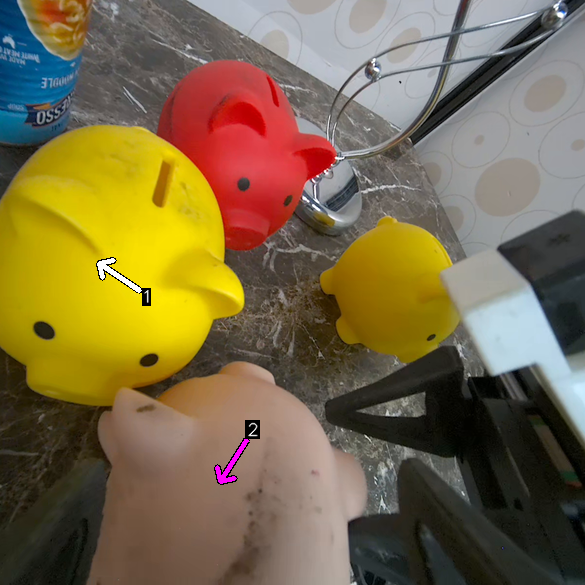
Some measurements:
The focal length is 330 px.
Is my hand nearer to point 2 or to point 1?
point 2
